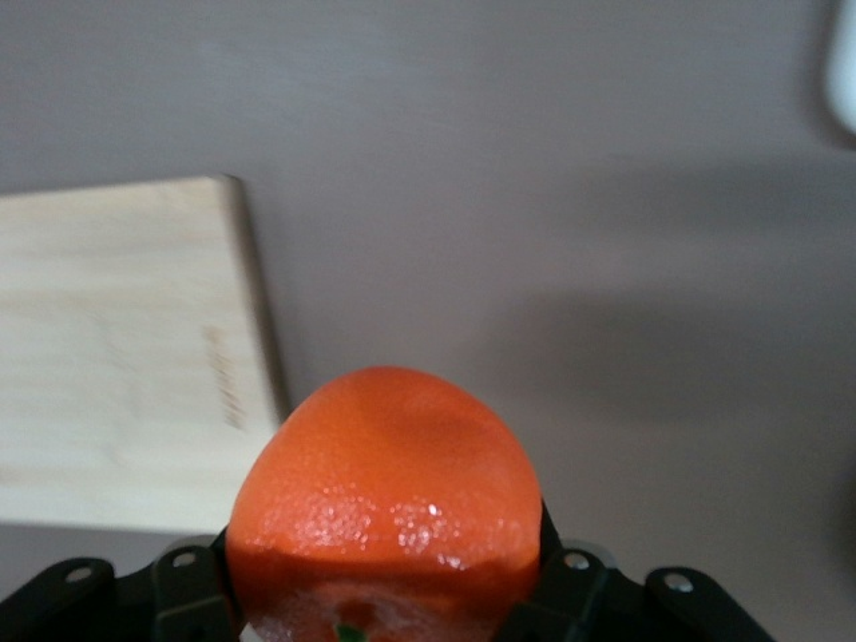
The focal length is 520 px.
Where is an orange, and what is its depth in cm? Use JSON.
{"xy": [384, 524], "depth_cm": 10.3}
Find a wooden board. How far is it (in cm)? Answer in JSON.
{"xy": [138, 400], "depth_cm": 33.2}
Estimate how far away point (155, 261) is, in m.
0.294
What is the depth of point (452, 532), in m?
0.104
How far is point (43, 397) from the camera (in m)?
0.345
